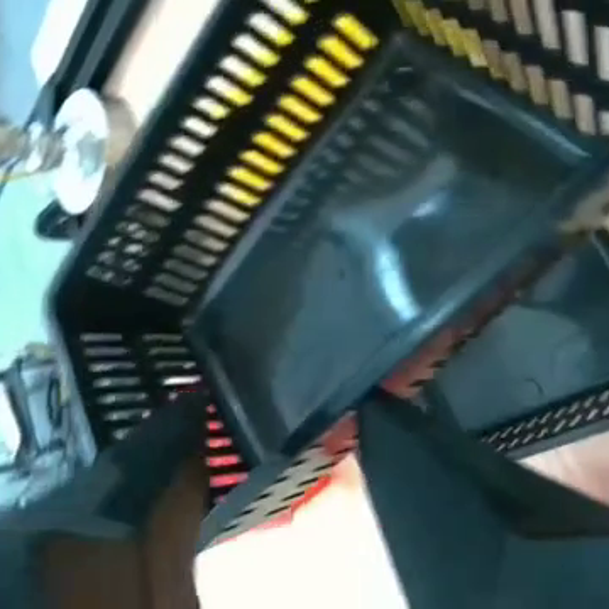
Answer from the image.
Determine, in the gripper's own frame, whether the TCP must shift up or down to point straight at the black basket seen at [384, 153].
up
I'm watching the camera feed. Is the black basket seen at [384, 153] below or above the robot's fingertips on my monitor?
above
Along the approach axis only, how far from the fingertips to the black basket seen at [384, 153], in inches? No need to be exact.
3
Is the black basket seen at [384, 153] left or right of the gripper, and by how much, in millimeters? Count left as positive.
-36
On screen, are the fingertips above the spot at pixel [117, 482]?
yes
